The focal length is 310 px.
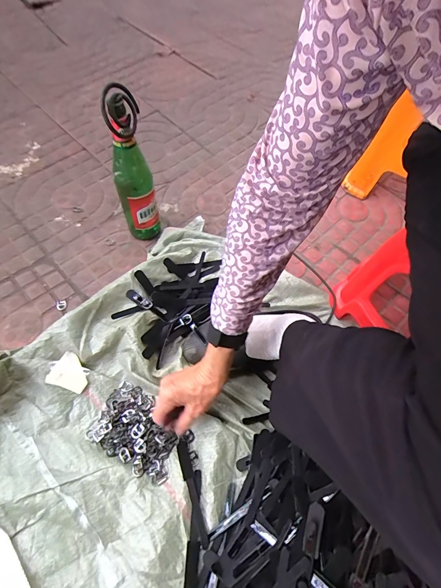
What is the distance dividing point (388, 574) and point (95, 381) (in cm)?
47.1

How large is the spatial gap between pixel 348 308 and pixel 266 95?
83.8cm

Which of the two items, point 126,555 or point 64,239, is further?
point 64,239

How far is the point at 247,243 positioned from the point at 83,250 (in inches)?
17.76

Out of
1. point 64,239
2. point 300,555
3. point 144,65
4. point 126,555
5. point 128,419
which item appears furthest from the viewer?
point 144,65

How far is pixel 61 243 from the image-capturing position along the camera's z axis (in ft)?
2.196

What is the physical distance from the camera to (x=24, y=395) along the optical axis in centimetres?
50.2

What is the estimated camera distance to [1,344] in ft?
1.829

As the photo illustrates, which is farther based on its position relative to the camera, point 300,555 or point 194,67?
point 194,67

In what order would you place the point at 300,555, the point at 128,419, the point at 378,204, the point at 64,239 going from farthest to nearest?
the point at 378,204, the point at 64,239, the point at 128,419, the point at 300,555

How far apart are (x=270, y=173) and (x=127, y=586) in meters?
0.527

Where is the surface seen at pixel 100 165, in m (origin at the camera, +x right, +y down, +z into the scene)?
(-0.304, -0.325, 0.794)

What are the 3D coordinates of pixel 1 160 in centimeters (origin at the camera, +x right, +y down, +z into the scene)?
(-51.5, -31.5, 73.6)

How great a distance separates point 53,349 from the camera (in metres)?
0.520

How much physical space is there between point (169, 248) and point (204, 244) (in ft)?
0.242

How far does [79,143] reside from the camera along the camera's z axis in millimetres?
793

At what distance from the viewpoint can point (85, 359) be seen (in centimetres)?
52.8

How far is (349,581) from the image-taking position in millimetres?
362

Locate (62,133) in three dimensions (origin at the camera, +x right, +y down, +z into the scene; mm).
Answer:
(-401, -407, 793)

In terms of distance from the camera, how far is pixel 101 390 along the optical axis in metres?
0.524

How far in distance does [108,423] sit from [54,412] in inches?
3.49

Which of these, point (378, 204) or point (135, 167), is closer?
point (135, 167)

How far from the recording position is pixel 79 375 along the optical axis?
0.519 m
